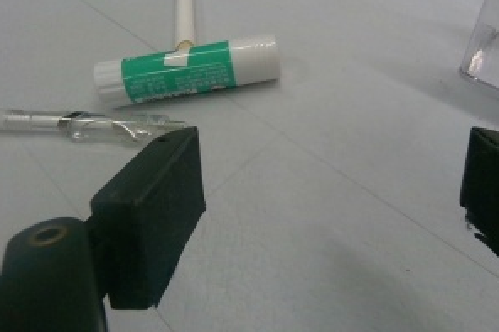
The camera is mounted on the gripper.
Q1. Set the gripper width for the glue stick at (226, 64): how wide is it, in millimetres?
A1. 23 millimeters

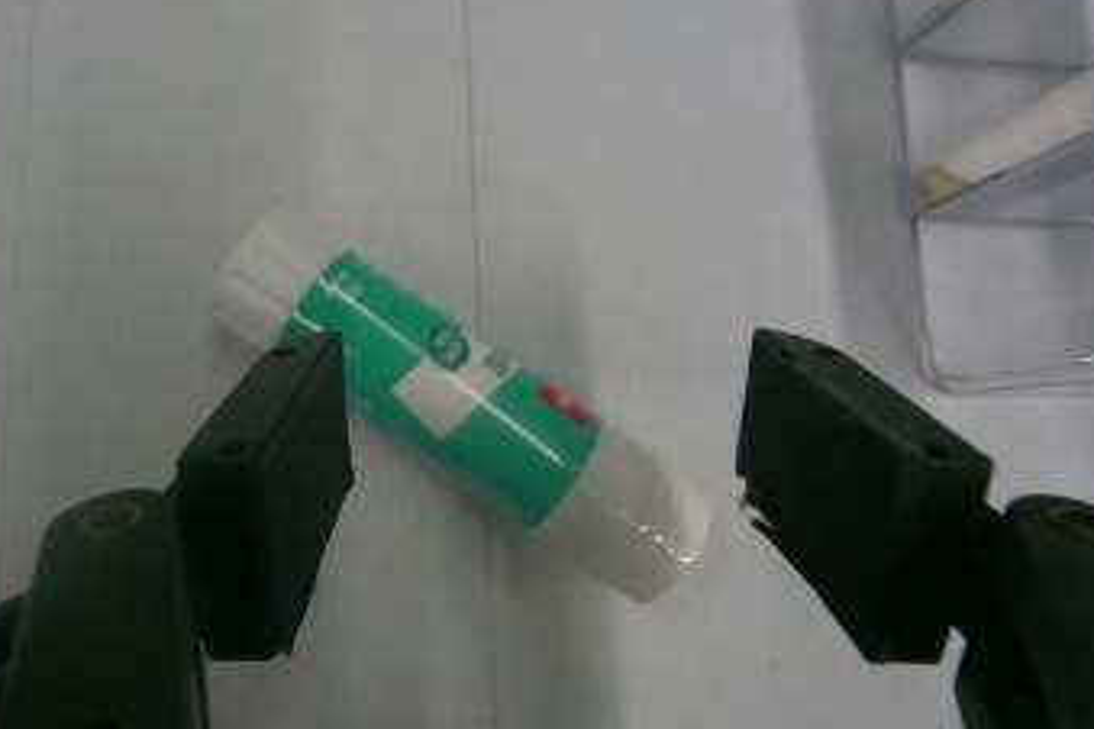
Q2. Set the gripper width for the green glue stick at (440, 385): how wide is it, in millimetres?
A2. 21 millimeters

